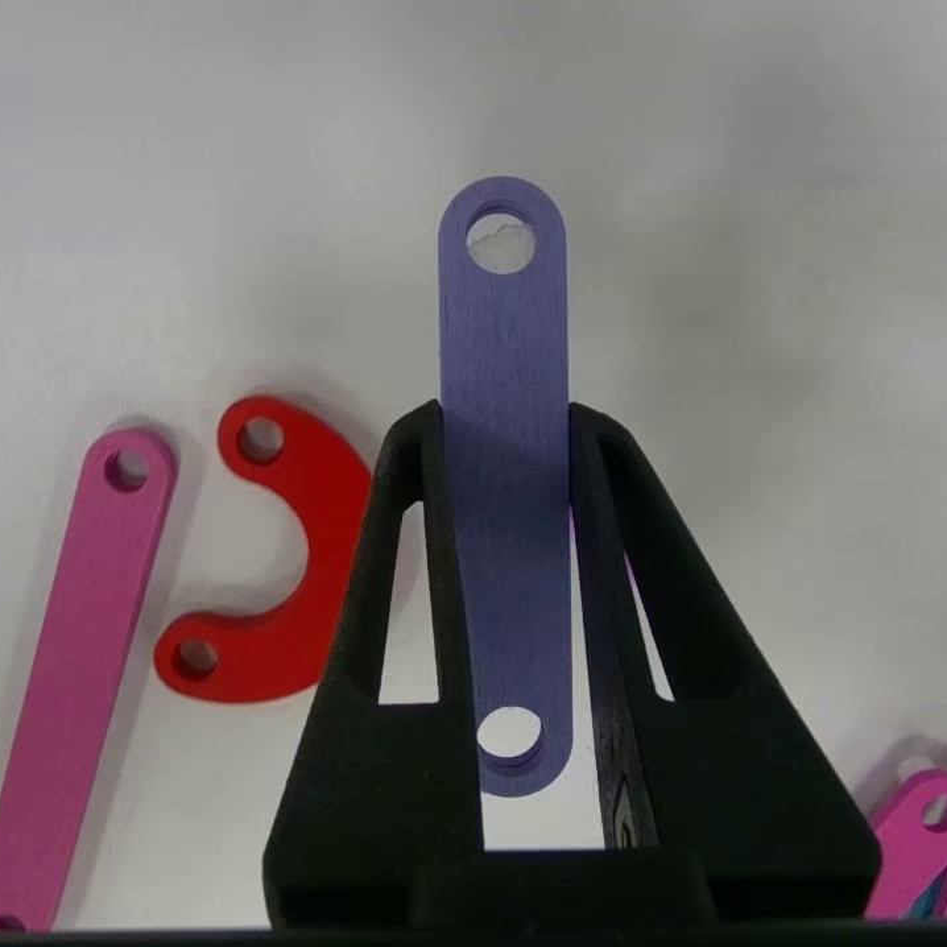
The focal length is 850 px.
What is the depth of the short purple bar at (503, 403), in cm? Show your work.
True span ≈ 9.3 cm
Opposite edges: (499, 177), (511, 795)
Span in pixels = √((511 - 499)² + (795 - 177)²) = 618 px
Depth = focal length × true span / span in pixels = 850 × 9.3 / 618 = 12.8 cm
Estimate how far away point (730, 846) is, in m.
0.067
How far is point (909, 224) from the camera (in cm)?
18.4
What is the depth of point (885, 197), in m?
0.183
